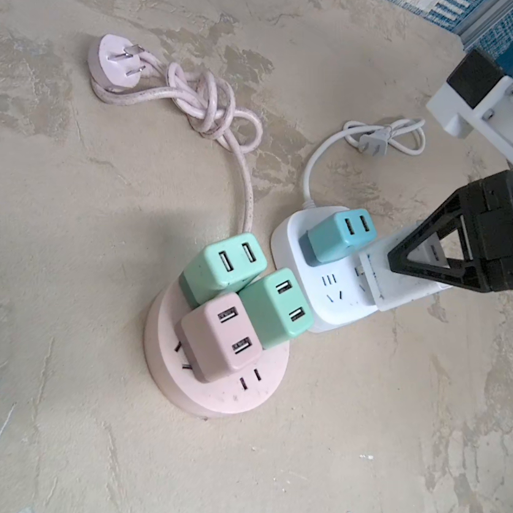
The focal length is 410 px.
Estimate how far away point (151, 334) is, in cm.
26.8
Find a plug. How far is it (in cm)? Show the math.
Location: (218, 335)
Edge pixels: (201, 305), (235, 372)
Span in the image = √((235 - 201)² + (372 - 305)²) = 75 px
Actual span ≈ 3.9 cm
Distance = focal length × actual span / span in the image = 410 × 3.9 / 75 = 21.3 cm
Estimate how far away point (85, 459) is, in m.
0.24
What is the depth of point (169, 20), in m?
0.38
